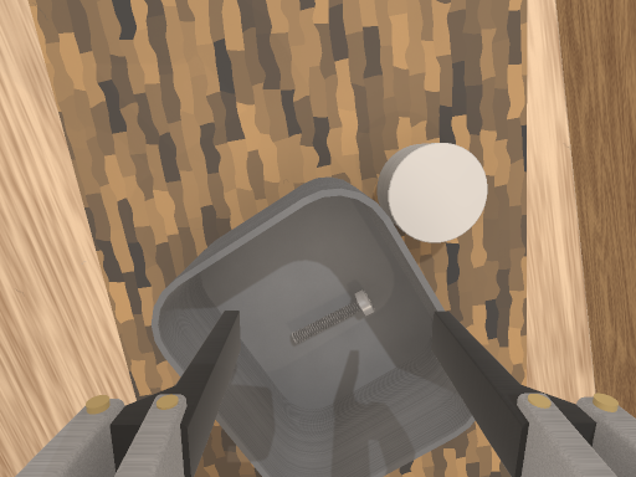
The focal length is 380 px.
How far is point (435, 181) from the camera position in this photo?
0.20 metres

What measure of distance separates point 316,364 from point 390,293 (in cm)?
6.9

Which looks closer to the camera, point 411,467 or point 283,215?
point 283,215

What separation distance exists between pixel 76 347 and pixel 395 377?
8.30 inches

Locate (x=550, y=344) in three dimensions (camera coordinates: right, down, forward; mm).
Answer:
(160, 73, 258)

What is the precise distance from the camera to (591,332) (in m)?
0.80

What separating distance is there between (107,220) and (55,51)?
0.10 meters

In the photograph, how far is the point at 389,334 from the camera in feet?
0.82

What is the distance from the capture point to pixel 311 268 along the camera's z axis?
23.7 cm

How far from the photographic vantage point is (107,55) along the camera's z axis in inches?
8.19

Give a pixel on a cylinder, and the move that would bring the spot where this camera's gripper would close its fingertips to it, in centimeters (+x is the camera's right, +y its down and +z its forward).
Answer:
[432, 190], offset (5.3, -6.0, 5.7)

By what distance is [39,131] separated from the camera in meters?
0.22

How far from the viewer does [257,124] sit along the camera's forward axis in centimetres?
21.9

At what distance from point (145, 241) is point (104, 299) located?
0.05 metres

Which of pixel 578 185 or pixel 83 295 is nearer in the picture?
pixel 83 295

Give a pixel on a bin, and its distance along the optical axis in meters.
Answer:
(338, 374), 0.254 meters

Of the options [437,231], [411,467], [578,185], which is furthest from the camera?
[578,185]

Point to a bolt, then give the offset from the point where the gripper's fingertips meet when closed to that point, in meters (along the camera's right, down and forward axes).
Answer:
[336,317], offset (0.004, 0.014, 0.092)

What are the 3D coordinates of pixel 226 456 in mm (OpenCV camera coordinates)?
(-66, 156, 270)

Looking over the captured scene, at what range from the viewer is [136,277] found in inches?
9.35
